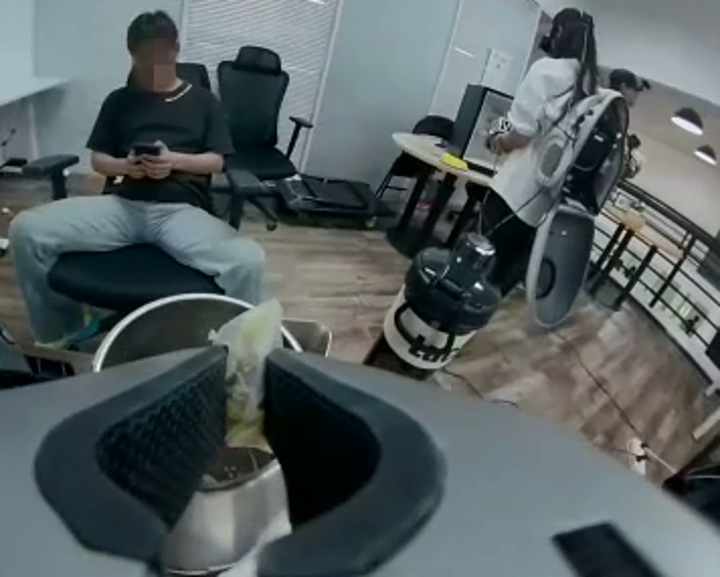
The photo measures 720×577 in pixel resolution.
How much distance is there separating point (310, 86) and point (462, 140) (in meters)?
1.187

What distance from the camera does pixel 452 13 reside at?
2062 mm

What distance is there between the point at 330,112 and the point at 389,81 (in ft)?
1.895

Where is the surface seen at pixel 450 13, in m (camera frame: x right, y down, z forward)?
(0.967, -2.200, 2.056)

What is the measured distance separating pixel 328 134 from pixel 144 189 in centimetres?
188.9

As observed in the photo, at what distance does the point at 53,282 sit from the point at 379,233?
2205 mm

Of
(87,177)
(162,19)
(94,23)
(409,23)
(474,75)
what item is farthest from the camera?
(474,75)

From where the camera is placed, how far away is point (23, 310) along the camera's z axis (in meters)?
0.831

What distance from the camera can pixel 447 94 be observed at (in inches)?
100.93

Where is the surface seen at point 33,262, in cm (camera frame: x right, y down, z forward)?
(-87.7, -1.1, 54.0)

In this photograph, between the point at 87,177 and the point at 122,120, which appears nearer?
the point at 122,120

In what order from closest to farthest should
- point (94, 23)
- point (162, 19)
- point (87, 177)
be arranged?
point (162, 19) < point (94, 23) < point (87, 177)

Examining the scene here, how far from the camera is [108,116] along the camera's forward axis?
2.276 feet

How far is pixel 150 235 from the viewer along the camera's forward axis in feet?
2.648

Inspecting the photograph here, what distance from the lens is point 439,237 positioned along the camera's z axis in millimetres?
2737

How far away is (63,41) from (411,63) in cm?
275.5

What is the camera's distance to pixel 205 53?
1.499 m

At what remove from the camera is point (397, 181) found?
290.4 centimetres

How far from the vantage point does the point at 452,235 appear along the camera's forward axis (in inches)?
100.71

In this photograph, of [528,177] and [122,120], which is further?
[528,177]

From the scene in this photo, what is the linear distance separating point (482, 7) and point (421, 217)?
79.83 inches

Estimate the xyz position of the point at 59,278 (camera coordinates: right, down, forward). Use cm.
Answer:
(-80.5, 2.6, 59.2)

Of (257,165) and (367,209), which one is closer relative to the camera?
(257,165)
